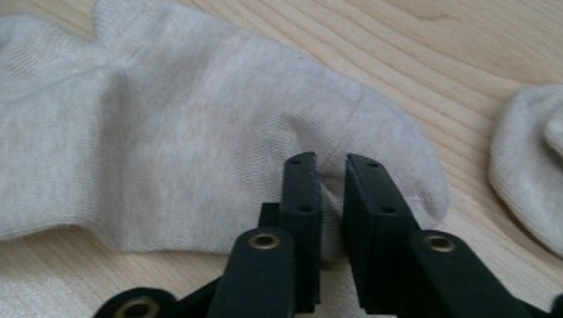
the sock @ column 153, row 139 observed depth:
100 mm
the spot at pixel column 249, row 168 distance from lens:
100 mm
the spot at pixel column 398, row 175 depth (from camera):
98 mm
dist the spot at pixel column 158, row 215 to the sock @ column 153, row 139:
20 mm
depth at the spot at pixel column 38, row 75:
98 mm
the spot at pixel column 158, row 215 depth:
99 mm
